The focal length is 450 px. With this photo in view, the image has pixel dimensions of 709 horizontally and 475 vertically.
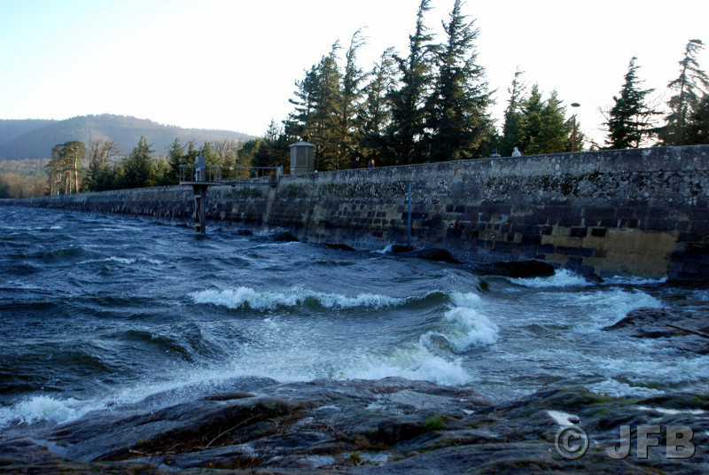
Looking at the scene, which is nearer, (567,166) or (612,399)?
(612,399)

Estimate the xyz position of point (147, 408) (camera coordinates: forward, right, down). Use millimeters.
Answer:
(3881, -1768, 1457)

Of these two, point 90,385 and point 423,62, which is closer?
point 90,385

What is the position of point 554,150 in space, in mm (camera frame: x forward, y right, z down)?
(25828, 11362, -4963)

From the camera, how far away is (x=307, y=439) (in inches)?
110

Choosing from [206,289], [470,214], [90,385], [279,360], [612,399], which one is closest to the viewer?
[612,399]

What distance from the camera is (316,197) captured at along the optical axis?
63.5 feet

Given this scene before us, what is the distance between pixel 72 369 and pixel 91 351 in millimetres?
496

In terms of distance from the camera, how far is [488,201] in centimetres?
1274

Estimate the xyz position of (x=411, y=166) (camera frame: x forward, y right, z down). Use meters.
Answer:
(15.37, 1.93, -2.41)

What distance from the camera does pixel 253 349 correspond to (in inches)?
228

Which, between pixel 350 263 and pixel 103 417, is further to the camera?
pixel 350 263

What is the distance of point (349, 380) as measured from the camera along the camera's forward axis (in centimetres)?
431

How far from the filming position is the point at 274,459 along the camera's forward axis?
8.27ft

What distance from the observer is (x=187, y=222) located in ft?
97.0

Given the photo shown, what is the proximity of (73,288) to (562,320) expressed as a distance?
8.78 meters

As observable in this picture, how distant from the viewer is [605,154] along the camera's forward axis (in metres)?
10.5

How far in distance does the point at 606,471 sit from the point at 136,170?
61.2 m

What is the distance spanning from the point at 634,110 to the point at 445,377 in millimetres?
22482

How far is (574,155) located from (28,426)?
448 inches

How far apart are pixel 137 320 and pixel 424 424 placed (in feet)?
17.8

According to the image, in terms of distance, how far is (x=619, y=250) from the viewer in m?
9.98

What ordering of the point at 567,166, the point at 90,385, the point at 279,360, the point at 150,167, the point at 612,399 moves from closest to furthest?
the point at 612,399 → the point at 90,385 → the point at 279,360 → the point at 567,166 → the point at 150,167
